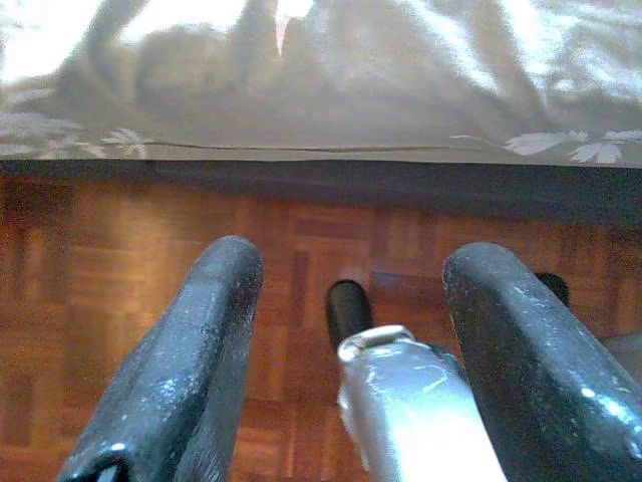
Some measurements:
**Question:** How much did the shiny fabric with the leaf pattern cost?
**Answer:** I can't tell from the photo.

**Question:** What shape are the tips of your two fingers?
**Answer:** The tips of the fingers are rounded.

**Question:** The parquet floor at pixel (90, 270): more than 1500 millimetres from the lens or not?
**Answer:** no

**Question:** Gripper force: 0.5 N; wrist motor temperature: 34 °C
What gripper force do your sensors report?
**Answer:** 0.5 N

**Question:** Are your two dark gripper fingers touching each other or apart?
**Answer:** They are apart, with a gap between them.

